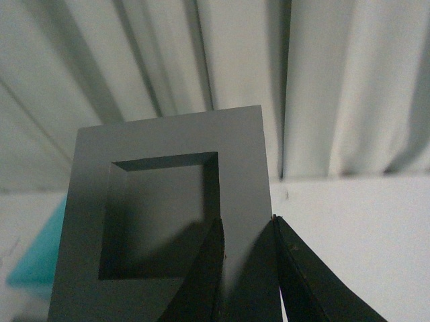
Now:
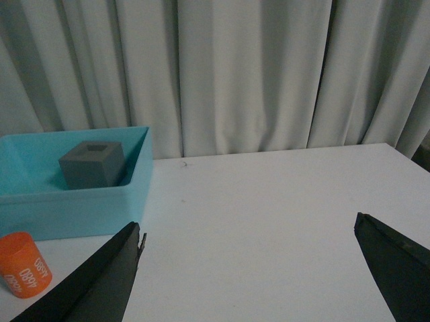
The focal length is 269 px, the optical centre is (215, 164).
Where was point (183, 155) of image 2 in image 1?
[281, 177]
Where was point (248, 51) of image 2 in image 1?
[405, 44]
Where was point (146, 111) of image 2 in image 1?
hidden
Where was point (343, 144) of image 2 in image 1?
out of view
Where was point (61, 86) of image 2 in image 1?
[133, 113]
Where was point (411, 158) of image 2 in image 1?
out of view
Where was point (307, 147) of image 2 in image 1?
out of view
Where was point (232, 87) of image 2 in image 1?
[365, 97]
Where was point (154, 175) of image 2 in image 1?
hidden
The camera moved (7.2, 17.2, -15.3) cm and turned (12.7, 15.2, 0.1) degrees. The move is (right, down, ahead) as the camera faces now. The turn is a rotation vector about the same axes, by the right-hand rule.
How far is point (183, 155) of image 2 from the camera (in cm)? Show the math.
Match in image 1: (281, 177)
Lens distortion: small
With the camera's turn undone = (281, 177) rotated by (-12.7, -15.2, -0.1) degrees = (209, 237)
Parallax in y = 237 - 155 = 82 px
Pixels from centre = 237 - 164 = 73 px
Depth = (focal length * move down - pixels from centre * move ahead) / parallax = (269 * 17.2 - 73 * (-15.3)) / 82 = (4626.8 - (-1116.9)) / 82 = 5743.7 / 82 = 70.0 cm
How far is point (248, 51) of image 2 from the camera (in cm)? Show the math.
Match in image 1: (405, 44)
Lens distortion: small
With the camera's turn undone = (405, 44) rotated by (-12.7, -15.2, -0.1) degrees = (305, 120)
Parallax in y = 120 - 51 = 69 px
Pixels from centre = 120 - 164 = -44 px
Depth = (focal length * move down - pixels from centre * move ahead) / parallax = (269 * 17.2 - (-44) * (-15.3)) / 69 = (4626.8 - 673.2) / 69 = 3953.6 / 69 = 57.3 cm
